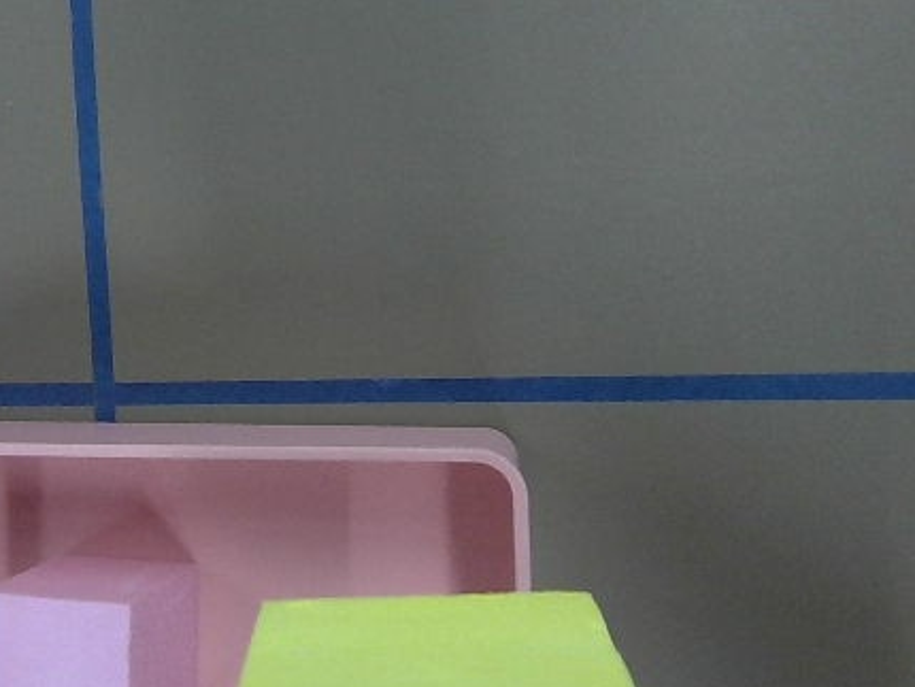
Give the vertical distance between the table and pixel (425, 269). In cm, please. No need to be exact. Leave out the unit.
0
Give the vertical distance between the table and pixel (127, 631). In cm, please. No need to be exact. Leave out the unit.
6
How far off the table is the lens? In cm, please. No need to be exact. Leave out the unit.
39
